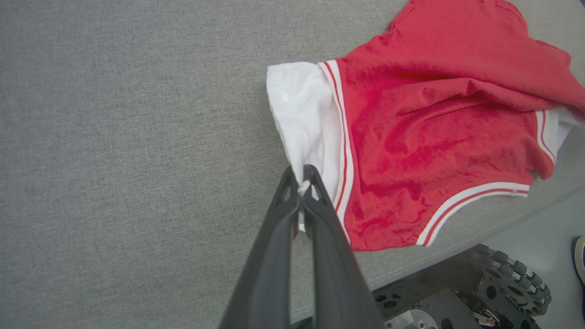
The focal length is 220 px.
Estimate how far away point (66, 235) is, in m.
0.151
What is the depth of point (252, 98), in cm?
19.3
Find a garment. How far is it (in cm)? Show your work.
Position in the image: (434, 114)
Edge pixels: (389, 25), (472, 201)
Size in pixels = √((472 - 389)² + (201 - 25)²) = 195 px
Physical size ≈ 20.1 cm
Distance from the camera = focal length · physical size / size in pixels = 220 · 20.1 / 195 = 22.7 cm
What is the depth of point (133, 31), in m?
0.187
